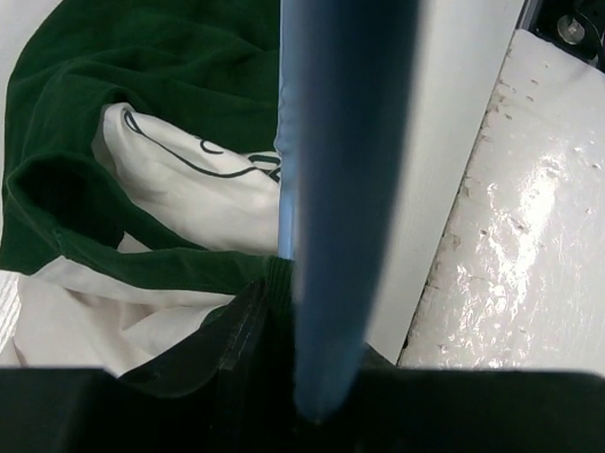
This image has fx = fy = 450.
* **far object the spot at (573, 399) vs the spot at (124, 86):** the spot at (124, 86)
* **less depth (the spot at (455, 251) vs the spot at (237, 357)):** the spot at (237, 357)
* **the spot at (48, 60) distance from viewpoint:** 0.29 m
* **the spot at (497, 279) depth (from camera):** 0.38 m
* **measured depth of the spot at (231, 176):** 0.25 m
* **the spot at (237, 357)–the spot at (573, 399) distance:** 0.06 m
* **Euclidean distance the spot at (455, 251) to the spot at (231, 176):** 0.22 m
